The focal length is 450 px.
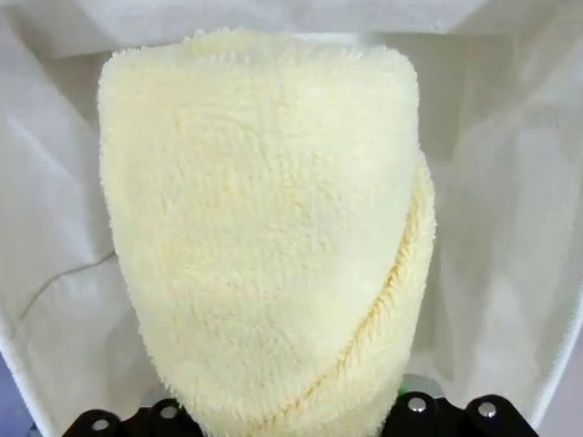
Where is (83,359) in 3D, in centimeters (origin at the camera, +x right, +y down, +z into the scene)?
(-10.4, 7.0, 20.1)

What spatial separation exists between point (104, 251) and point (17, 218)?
0.064 m

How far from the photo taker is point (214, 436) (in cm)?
9.6

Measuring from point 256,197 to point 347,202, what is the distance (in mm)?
16

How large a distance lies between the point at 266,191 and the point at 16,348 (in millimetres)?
139

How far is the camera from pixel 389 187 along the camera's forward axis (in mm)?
84

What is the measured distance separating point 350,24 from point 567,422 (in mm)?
424

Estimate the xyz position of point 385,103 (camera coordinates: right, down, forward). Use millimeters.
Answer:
(17, -21, 79)

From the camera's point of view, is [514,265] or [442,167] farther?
[442,167]

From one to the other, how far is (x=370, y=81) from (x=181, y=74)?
0.034 m

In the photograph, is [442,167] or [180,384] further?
[442,167]

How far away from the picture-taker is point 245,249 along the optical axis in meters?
0.082

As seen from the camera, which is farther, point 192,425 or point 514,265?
point 514,265

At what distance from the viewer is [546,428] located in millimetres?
360

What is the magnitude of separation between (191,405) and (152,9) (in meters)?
0.123

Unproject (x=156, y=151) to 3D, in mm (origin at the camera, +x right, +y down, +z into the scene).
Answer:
(-25, -12, 79)

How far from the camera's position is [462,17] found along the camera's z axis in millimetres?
149

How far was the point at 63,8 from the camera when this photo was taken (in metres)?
0.123

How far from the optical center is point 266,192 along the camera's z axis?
0.078 meters

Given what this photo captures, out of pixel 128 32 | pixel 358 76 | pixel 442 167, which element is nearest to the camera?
pixel 358 76

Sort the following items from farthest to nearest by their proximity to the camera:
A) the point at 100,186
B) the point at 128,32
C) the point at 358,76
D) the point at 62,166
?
the point at 100,186 > the point at 62,166 > the point at 128,32 > the point at 358,76

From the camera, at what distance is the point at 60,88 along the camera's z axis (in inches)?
6.57

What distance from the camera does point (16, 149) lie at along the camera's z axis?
0.493 feet
